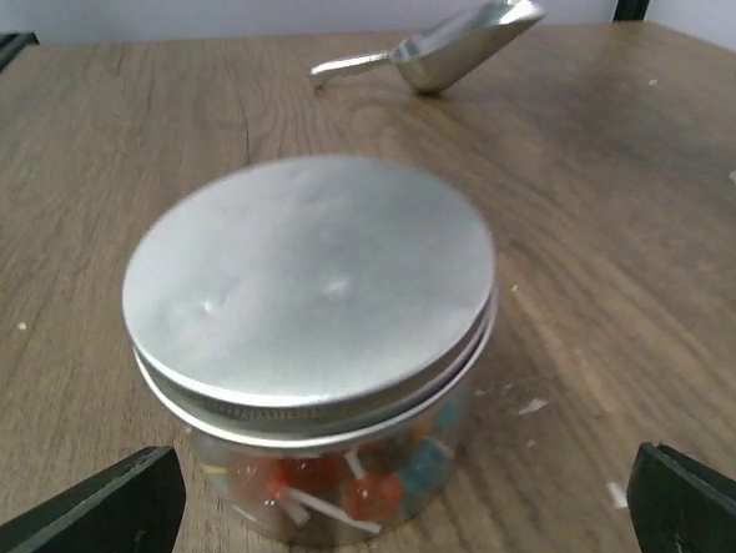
Operator: Which way is the scoop near <439, 55>, left or right of the gripper jaws?
Robot: That's right.
Operator: Along the gripper's axis, how far is the scoop near <439, 55> ahead of the jaws? A rough figure will do.
Robot: About 13 in along the axis.
Operator: does the round metal lid near <306, 283> fall within 1.2 in of gripper tips
Reply YES or NO.
Robot: NO
Operator: The scoop near <439, 55>: how far above or below the gripper axis, as the wrist camera sees it? A rough figure will do.
Robot: Offset is 3 in up.
